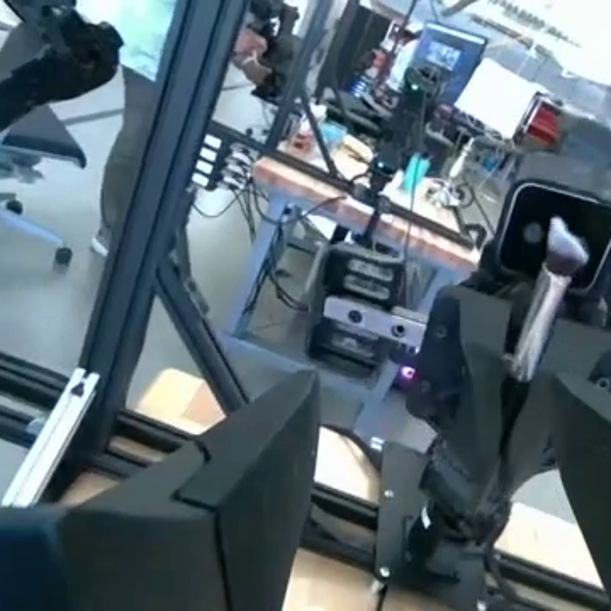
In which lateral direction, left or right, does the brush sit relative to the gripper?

Right.

